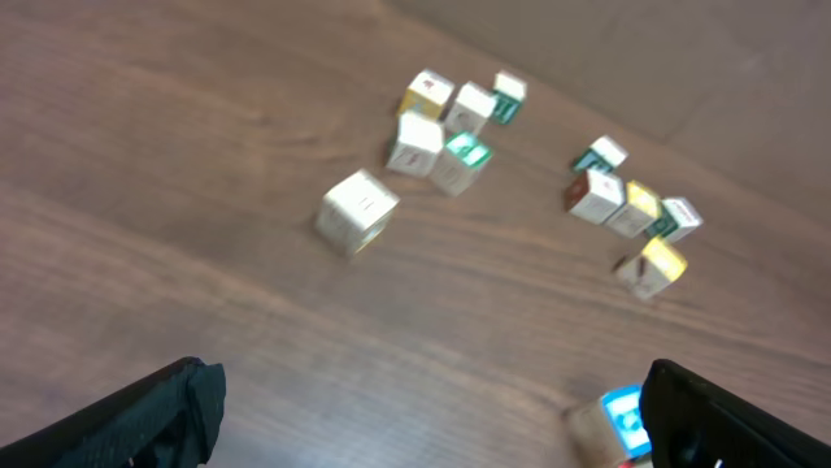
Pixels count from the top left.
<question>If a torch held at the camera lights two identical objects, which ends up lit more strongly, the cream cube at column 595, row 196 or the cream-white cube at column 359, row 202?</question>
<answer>the cream-white cube</answer>
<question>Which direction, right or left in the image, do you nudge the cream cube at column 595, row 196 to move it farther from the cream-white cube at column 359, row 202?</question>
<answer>right</answer>
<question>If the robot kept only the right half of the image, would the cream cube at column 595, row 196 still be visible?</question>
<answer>yes</answer>
